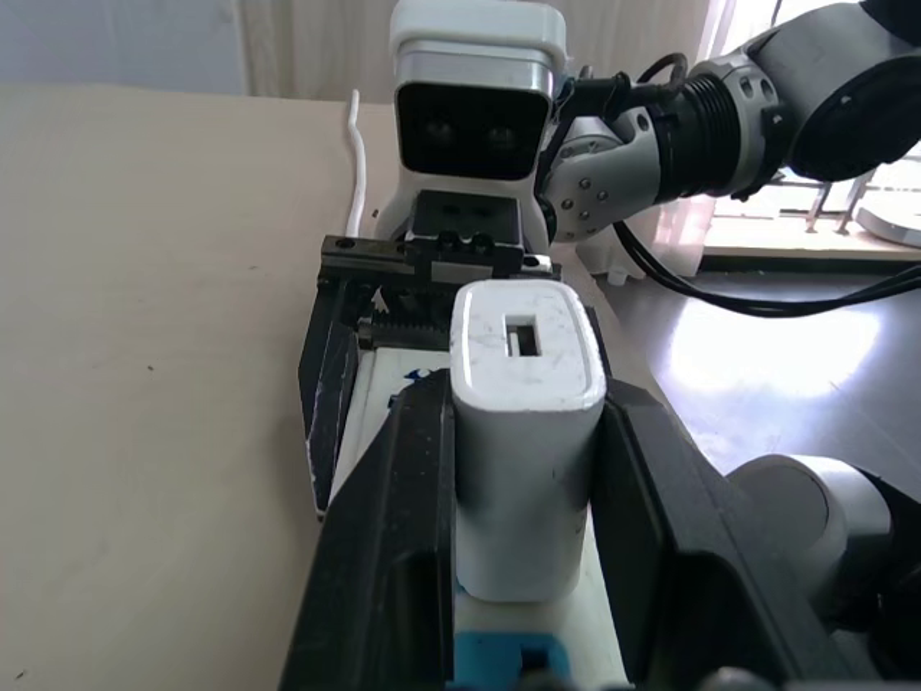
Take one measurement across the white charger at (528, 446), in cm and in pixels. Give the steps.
Physical size ≈ 5.9 cm
Edges: (528, 279), (528, 602)
Size in the image = 602 − 279 = 323 px
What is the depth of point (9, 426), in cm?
18.8
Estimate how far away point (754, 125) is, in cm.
25.8
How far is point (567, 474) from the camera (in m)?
0.086
